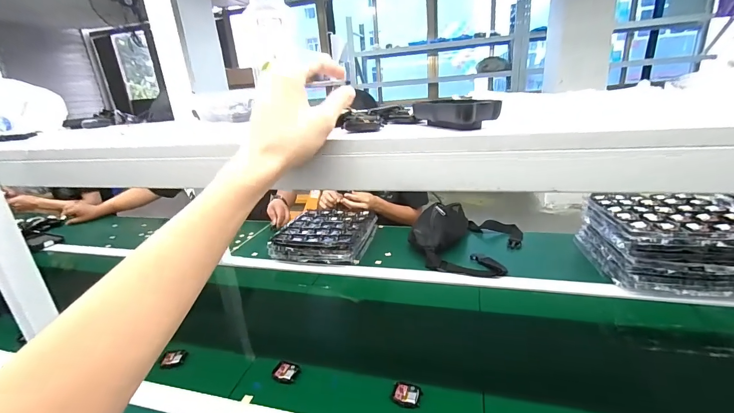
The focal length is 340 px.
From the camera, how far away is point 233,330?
1075 mm

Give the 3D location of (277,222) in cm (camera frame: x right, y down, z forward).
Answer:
(-31.9, 5.7, 119.9)

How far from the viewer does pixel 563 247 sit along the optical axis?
98.3 cm

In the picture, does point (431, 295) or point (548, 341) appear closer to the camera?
point (548, 341)

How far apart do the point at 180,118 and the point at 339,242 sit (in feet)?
1.738

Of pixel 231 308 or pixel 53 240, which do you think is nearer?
pixel 231 308

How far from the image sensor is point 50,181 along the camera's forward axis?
61.9 cm

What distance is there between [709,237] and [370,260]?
29.10 inches

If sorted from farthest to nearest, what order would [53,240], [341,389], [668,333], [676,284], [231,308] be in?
[53,240], [231,308], [668,333], [676,284], [341,389]

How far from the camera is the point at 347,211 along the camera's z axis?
1.203 metres

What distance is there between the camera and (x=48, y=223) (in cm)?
147.0

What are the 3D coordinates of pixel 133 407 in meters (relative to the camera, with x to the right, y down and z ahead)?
(-0.330, 0.284, 0.477)

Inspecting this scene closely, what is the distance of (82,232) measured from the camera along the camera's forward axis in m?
1.464

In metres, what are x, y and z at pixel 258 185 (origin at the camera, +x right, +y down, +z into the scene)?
(-0.092, -0.018, 0.287)

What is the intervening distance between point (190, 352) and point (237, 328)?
0.422 meters

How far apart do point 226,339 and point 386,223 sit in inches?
26.95

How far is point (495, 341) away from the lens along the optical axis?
0.795 m

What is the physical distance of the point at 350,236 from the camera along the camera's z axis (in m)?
0.969

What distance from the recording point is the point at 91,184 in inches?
27.98

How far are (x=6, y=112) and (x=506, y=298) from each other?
4.391 feet

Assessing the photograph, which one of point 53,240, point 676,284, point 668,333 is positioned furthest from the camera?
point 53,240

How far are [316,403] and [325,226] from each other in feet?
1.923

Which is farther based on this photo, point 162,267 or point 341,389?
point 341,389
